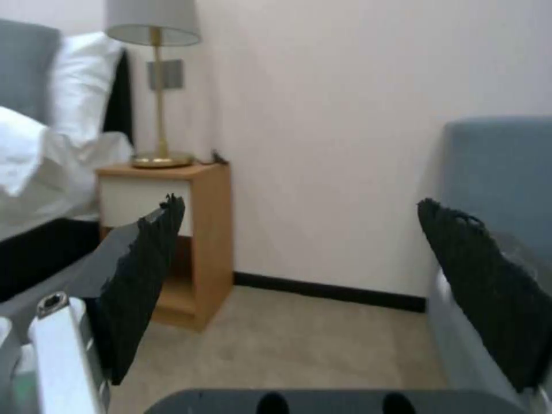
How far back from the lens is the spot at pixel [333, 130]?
111.3 cm.
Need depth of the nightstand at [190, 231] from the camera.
95.4 cm.
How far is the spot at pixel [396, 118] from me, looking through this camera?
104.8 cm.
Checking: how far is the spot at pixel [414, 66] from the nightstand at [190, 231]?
91.1 cm.
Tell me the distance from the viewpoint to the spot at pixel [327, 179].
114.7 cm.
